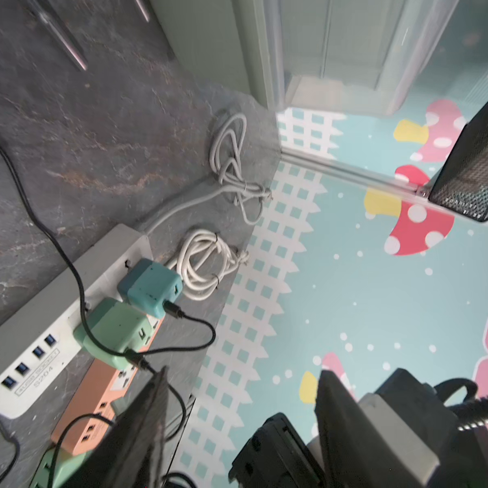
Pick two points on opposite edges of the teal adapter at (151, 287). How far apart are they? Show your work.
Physical span ≈ 5.2 cm
Opposite edges: (127, 274), (175, 301)
Span in pixels = sqrt((175 - 127)^2 + (301 - 274)^2) = 55 px
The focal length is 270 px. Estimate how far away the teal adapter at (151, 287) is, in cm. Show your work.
Distance = focal length * physical span / span in pixels = 270 * 5.2 / 55 = 25.5 cm
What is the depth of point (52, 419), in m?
0.273
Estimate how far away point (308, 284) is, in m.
0.782
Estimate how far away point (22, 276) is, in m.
0.199
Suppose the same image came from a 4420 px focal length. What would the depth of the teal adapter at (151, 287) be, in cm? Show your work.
Distance = focal length * physical span / span in pixels = 4420 * 5.2 / 55 = 417.9 cm
